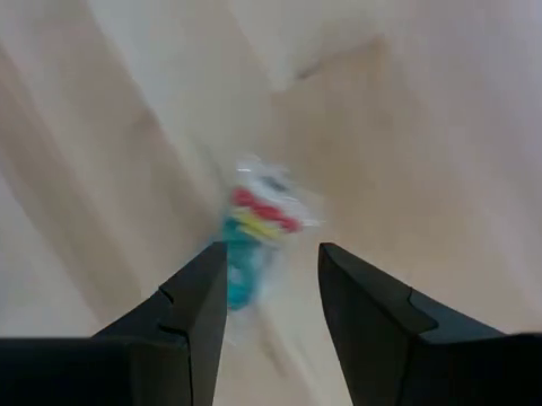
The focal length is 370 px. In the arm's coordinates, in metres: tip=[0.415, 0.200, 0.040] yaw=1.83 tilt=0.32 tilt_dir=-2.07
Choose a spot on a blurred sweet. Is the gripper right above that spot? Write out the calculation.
Blurred sweet: pixel (255, 230)
Spot straight below the gripper: (296, 236)
Gap right in the image: about -0.015 m
Gap up in the image: about 0.003 m
Image right, in the arm's axes = (cos(yaw), sin(yaw)) = (cos(1.83), sin(1.83)) = (-0.256, 0.967)
Image up, in the arm's axes = (-sin(yaw), cos(yaw)) = (-0.967, -0.256)
Move = gap right * image right + gap up * image up = -0.015 * (-0.256, 0.967) + 0.003 * (-0.967, -0.256) = (0.001, -0.015) m
Goal = tip + move = (0.415, 0.200) + (0.001, -0.015) = (0.416, 0.185) m
Length of the move = sqrt(0.001^2 + (-0.015)^2) = 0.015 m
Lined up (within 0.02 m)? 0.015 < 0.02, so yes
